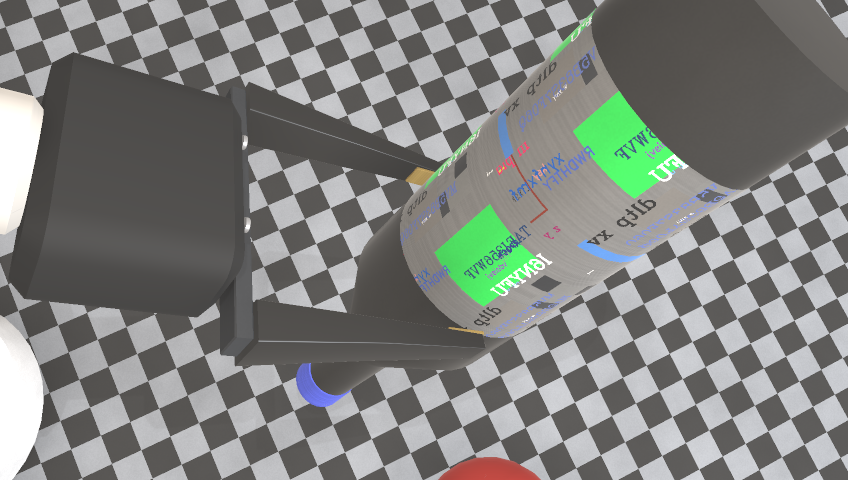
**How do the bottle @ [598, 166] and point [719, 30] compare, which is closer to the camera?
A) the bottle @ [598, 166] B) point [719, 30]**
B

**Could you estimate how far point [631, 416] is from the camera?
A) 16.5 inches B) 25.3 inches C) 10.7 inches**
A

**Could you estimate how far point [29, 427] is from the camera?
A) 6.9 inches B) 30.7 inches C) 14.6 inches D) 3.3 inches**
C

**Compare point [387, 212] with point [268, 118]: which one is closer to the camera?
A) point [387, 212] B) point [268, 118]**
B

